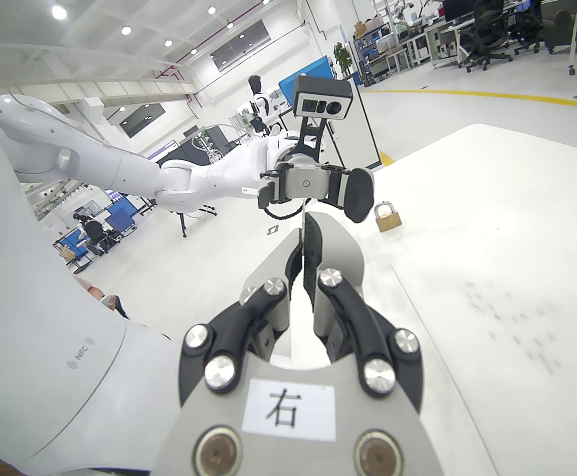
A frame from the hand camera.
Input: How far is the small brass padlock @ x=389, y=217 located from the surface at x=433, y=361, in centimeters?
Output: 25.0
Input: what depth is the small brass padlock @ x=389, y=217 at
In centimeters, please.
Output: 41.8
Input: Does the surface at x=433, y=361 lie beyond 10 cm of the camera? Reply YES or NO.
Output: YES.
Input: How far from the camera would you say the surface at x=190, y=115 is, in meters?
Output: 5.789
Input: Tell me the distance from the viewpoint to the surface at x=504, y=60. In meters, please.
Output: 2.612
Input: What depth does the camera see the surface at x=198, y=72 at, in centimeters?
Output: 564.4
